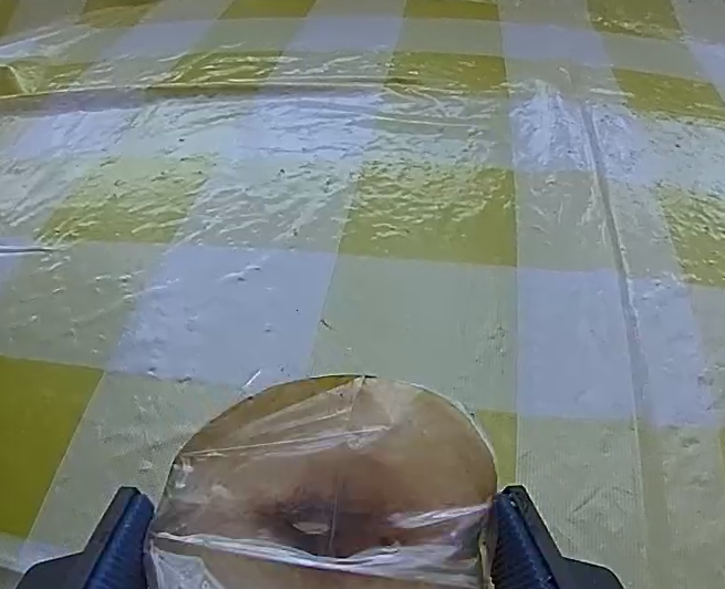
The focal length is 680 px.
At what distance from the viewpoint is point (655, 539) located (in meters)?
0.14

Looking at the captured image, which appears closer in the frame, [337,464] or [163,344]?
[337,464]

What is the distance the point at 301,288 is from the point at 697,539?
13.2 cm

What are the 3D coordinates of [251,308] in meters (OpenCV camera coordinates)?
(-0.033, 0.004, 0.200)

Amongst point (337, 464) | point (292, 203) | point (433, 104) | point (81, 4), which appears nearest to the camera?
point (337, 464)

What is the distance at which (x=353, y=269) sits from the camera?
211mm

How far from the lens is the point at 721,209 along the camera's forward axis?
0.23 metres

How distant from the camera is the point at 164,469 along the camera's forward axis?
0.16 meters

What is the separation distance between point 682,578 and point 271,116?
0.24 metres

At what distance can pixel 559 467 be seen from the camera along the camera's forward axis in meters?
0.16

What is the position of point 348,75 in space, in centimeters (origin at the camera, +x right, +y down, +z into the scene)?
(-0.6, -10.5, 31.5)

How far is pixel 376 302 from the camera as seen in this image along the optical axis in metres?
0.20

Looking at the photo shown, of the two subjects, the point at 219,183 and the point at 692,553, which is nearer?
the point at 692,553

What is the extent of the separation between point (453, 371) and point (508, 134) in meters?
0.13

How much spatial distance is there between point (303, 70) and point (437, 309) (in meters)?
0.18

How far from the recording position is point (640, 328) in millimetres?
188

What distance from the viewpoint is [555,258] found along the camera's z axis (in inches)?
8.32

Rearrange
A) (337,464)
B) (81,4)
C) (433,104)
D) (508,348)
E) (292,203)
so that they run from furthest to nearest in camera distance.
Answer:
(81,4)
(433,104)
(292,203)
(508,348)
(337,464)

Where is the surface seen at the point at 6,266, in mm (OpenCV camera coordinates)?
(-128, -12, 223)

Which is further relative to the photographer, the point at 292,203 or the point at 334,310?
the point at 292,203

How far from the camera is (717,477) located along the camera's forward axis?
15.0cm

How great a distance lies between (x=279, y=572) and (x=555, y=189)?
0.18 m
